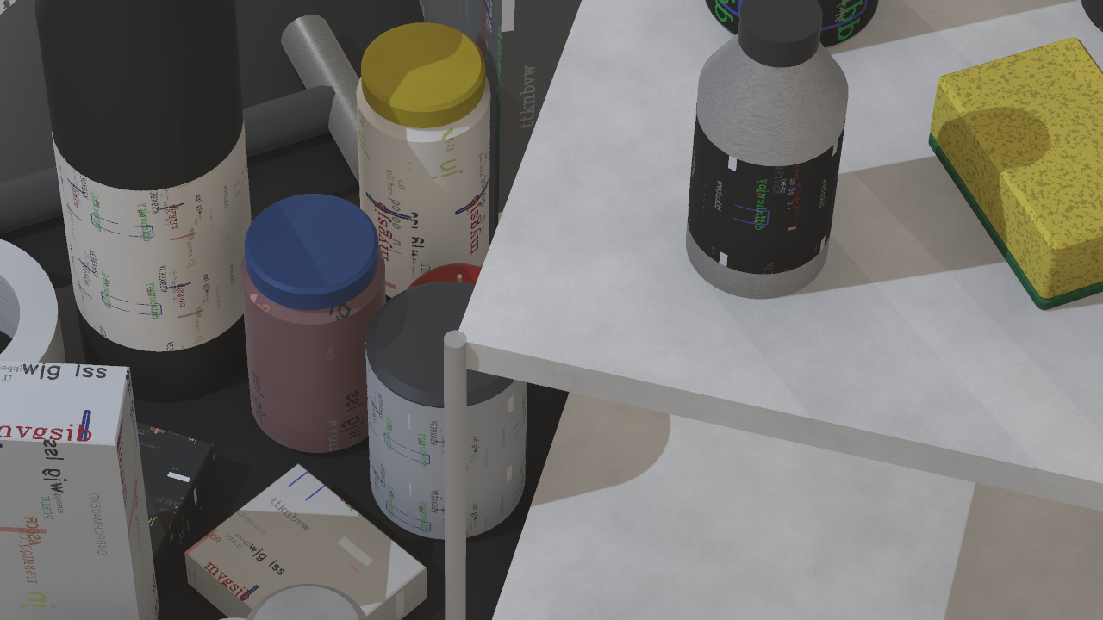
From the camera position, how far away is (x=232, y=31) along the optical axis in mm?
1455

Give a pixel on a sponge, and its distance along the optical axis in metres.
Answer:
[1031,163], 1.271 metres

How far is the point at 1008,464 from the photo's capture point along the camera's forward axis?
1.227m

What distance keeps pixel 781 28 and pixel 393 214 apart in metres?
0.437

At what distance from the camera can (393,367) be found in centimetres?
147.9

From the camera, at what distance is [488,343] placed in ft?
4.125

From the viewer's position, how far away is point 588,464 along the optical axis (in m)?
1.564

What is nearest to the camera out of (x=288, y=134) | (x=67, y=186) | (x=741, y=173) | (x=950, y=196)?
(x=741, y=173)

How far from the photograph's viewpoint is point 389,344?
1.488 m

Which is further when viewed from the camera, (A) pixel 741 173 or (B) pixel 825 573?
(B) pixel 825 573

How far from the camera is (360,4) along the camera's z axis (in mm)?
1781

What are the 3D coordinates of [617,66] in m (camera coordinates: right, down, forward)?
(0.027, -0.100, 1.353)

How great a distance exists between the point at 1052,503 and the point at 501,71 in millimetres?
331

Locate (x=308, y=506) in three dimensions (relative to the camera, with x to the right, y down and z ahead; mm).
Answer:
(-113, 92, 1532)

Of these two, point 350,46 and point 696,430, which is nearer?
point 696,430

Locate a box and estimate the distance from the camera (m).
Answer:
(303, 550), 1.516 m

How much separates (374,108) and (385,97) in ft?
0.042

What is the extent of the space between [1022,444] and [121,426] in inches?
15.04

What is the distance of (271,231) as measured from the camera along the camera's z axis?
1.513 m
